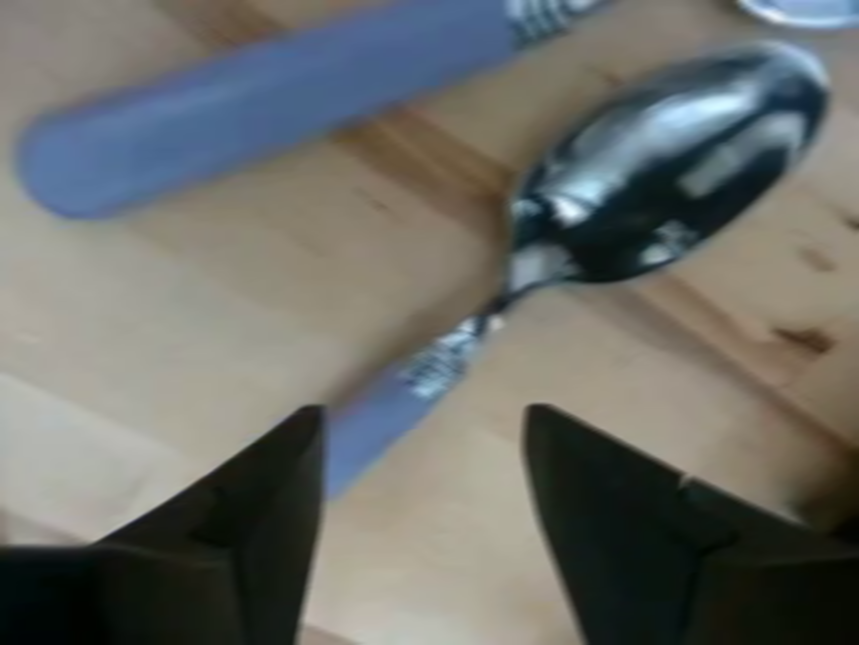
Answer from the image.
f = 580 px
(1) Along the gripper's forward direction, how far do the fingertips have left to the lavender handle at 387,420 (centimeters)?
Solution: ~1.6 cm
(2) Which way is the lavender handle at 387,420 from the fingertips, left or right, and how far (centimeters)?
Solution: 0.9 cm to the left
